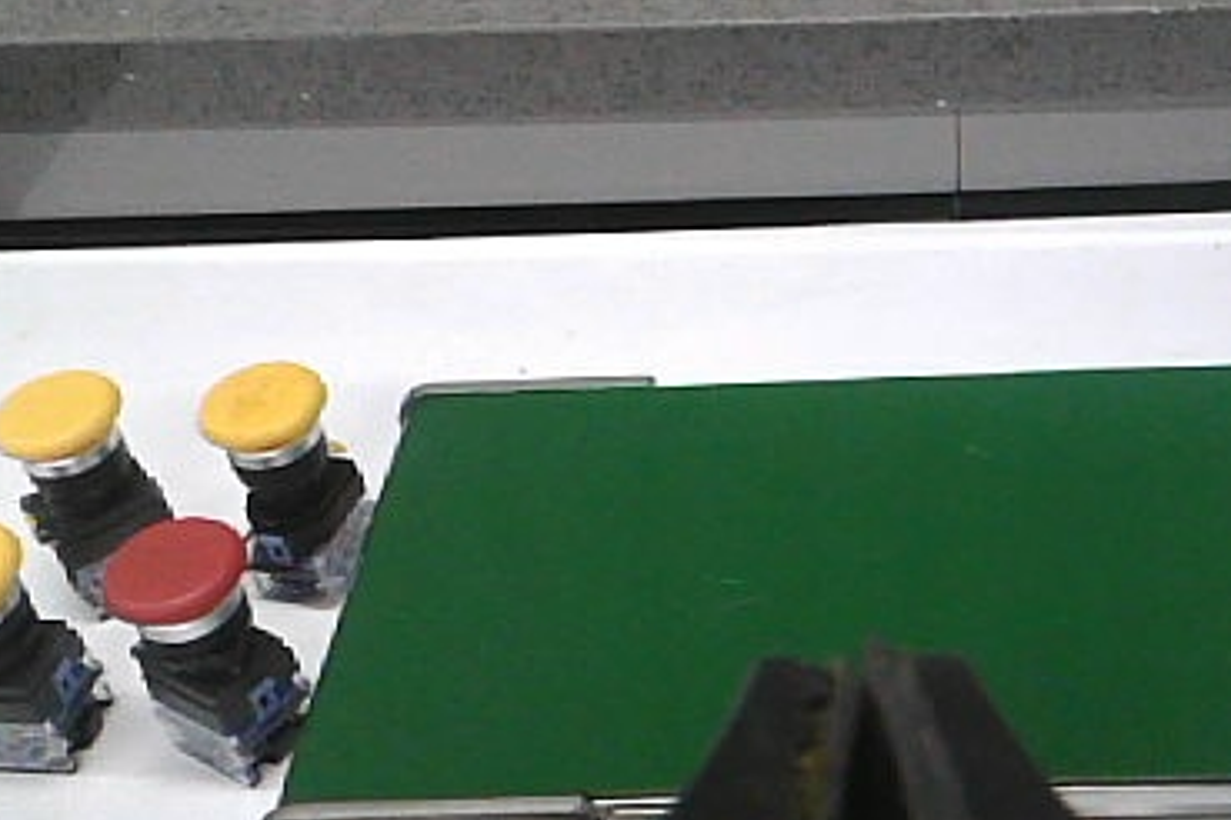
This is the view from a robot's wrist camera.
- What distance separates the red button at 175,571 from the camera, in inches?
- It's roughly 17.6 inches from the lens.
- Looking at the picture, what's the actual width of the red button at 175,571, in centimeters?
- That'd be about 3.7 centimeters.
